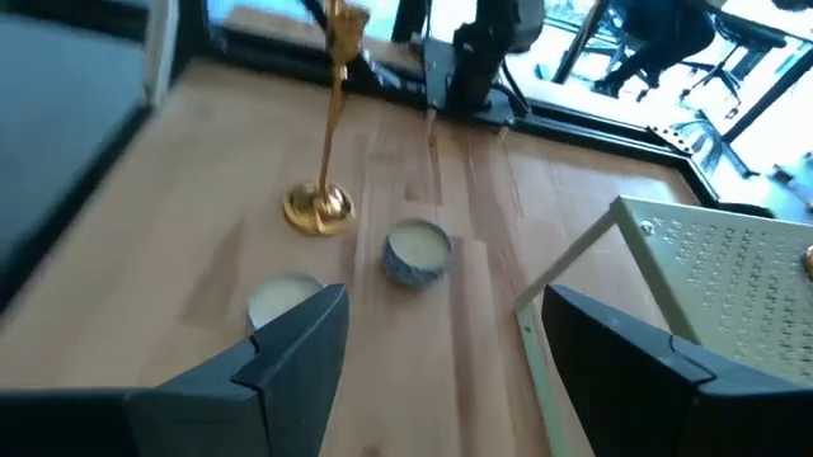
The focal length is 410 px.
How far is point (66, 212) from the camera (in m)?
0.33
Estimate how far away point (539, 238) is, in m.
0.46
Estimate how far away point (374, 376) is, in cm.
31.0
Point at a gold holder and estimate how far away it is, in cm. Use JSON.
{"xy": [318, 203], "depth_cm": 38.9}
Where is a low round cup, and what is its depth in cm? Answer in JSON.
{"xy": [413, 273], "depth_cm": 34.7}
